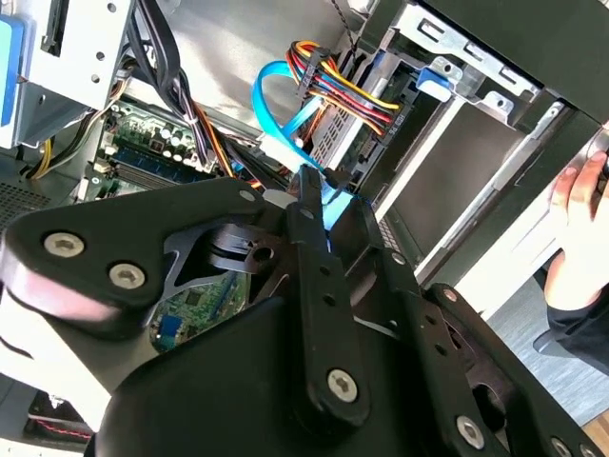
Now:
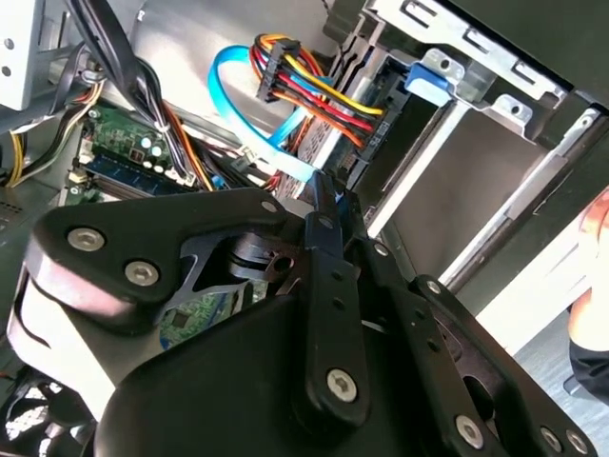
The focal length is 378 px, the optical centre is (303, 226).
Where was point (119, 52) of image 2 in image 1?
[169, 58]
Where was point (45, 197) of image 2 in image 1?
[67, 187]
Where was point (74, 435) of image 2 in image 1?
hidden
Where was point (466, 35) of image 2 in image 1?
[466, 47]
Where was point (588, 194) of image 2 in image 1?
[555, 169]
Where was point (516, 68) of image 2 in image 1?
[502, 71]
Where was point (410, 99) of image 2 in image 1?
[419, 96]
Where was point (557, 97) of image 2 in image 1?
[532, 93]
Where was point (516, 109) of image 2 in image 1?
[501, 102]
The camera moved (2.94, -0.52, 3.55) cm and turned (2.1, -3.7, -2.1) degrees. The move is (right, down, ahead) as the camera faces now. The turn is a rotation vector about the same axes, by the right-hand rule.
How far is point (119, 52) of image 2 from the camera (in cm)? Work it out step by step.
Match in image 1: (169, 58)
Lens distortion: small
With the camera's turn undone = (169, 58) rotated by (-2.1, 3.7, 2.1) degrees = (203, 73)
Parallax in x = 203 - 119 = 84 px
Pixels from centre = 203 - 303 = -100 px
Depth = (focal length · move right - pixels from centre · move ahead) / parallax = (378 · 2.94 - (-100) · 3.55) / 84 = (1111.32 - (-355)) / 84 = 1466.32 / 84 = 17.5 cm
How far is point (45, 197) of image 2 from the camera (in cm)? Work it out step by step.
Match in image 1: (67, 187)
Lens distortion: small
With the camera's turn undone = (67, 187) rotated by (-2.1, 3.7, 2.1) degrees = (102, 194)
Parallax in x = 102 - 45 = 57 px
Pixels from centre = 102 - 303 = -201 px
Depth = (focal length · move right - pixels from centre · move ahead) / parallax = (378 · 2.94 - (-201) · 3.55) / 57 = (1111.32 - (-713.55)) / 57 = 1824.87 / 57 = 32.0 cm
